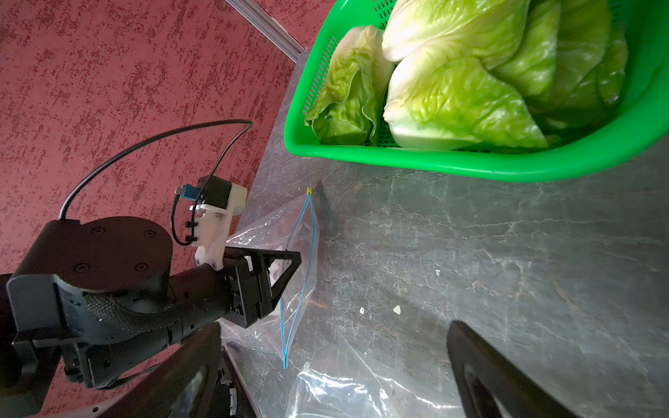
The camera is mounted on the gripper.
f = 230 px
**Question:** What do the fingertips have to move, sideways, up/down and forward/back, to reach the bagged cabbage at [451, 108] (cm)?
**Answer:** right by 8.6, then up by 7.1, then forward by 11.8

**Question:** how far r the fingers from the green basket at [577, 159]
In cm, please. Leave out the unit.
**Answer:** 14.3

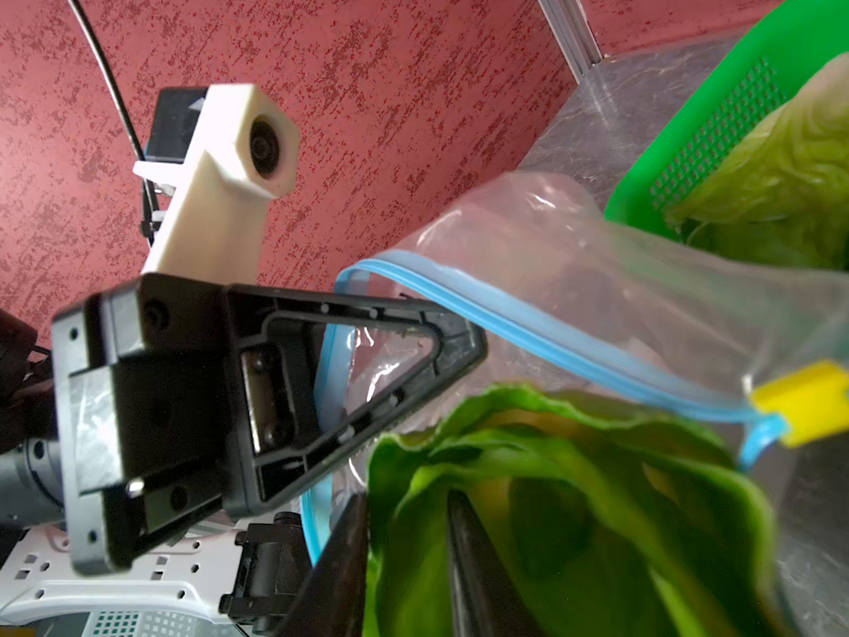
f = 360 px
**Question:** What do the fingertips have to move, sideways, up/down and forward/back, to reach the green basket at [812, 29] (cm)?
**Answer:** right by 31.7, then up by 14.7, then forward by 27.8

